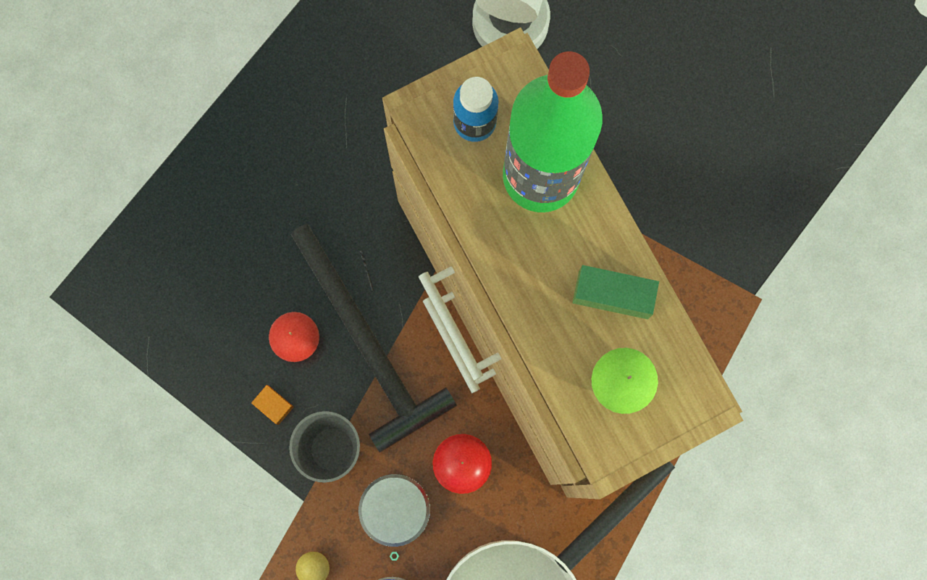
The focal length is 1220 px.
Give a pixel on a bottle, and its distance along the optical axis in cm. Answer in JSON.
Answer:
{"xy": [475, 109], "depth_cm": 112.7}

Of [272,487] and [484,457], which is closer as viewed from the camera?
[484,457]

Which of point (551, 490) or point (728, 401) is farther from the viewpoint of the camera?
point (551, 490)

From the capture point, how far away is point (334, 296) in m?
1.508

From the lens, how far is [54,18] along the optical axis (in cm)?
255.4

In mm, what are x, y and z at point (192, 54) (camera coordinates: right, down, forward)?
(-564, -490, 2543)

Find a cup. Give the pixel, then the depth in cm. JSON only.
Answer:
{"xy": [324, 446], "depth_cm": 149.9}

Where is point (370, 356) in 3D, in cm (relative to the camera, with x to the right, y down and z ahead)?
(-11.4, 8.1, 149.6)

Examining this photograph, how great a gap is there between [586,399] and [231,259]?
0.574 meters

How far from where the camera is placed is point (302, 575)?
1.443m

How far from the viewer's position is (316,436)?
4.923 ft

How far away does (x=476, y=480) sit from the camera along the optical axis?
1.441m

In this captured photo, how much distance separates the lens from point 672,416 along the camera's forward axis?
45.84 inches

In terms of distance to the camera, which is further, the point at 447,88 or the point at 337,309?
the point at 337,309

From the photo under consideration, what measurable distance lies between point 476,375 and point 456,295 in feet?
0.560

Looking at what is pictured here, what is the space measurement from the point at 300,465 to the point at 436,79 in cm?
48.7

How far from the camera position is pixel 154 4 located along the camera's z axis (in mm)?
2560

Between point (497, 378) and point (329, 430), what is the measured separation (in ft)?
0.734

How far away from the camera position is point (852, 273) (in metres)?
2.476
